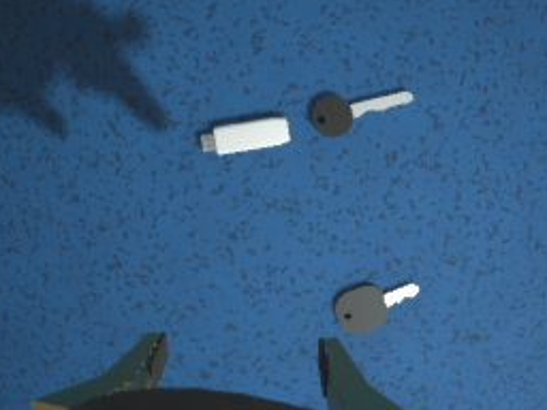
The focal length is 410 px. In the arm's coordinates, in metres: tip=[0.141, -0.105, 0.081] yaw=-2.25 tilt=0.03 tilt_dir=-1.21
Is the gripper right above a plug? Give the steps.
Plug: pixel (246, 135)
Spot straight below the gripper: (253, 253)
Gap right in the picture ≈ -0.003 m
Gap up in the picture ≈ 0.059 m
Picture right, in the arm's axes = (cos(yaw), sin(yaw)) = (cos(-2.25), sin(-2.25)) = (-0.628, -0.778)
Picture up, in the arm's axes = (-sin(yaw), cos(yaw)) = (0.778, -0.628)
Move = gap right · picture right + gap up · picture up = -0.003 · (-0.628, -0.778) + 0.059 · (0.778, -0.628) = (0.048, -0.035) m
New position = tip + move = (0.141, -0.105) + (0.048, -0.035) = (0.189, -0.140) m
Distance to move = √(0.048² + (-0.035)²) = 0.059 m
Lined up (within 0.02 m)? 0.059 ≥ 0.02, so no
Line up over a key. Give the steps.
Key: pixel (368, 306)
Spot straight below the gripper: (253, 253)
Gap right in the picture ≈ 0.061 m
Gap up in the picture ≈ -0.029 m
Picture right, in the arm's axes = (cos(yaw), sin(yaw)) = (cos(-2.25), sin(-2.25)) = (-0.628, -0.778)
Picture up, in the arm's axes = (-sin(yaw), cos(yaw)) = (0.778, -0.628)
Move = gap right · picture right + gap up · picture up = 0.061 · (-0.628, -0.778) + (-0.029) · (0.778, -0.628) = (-0.061, -0.029) m
New position = tip + move = (0.141, -0.105) + (-0.061, -0.029) = (0.080, -0.134) m
Distance to move = √((-0.061)² + (-0.029)²) = 0.068 m
Lined up before the move (within 0.02 m)? 0.068 ≥ 0.02, so no
